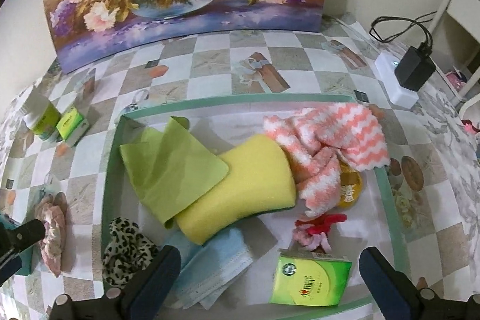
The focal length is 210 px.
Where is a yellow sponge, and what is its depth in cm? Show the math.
Location: (257, 184)
Endpoints: (187, 206), (288, 164)
Span in pixels = √((288 − 187)² + (206 − 164)²) = 109 px
Actual span ≈ 8.2 cm
Distance from the camera = focal length × actual span / span in pixels = 210 × 8.2 / 109 = 15.8 cm
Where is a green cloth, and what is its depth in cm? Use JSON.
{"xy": [170, 169], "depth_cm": 19.6}
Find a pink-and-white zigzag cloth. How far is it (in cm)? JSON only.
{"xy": [321, 135], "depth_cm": 18.6}
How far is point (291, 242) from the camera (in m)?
0.201
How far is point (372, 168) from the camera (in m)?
0.211
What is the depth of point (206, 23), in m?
0.307
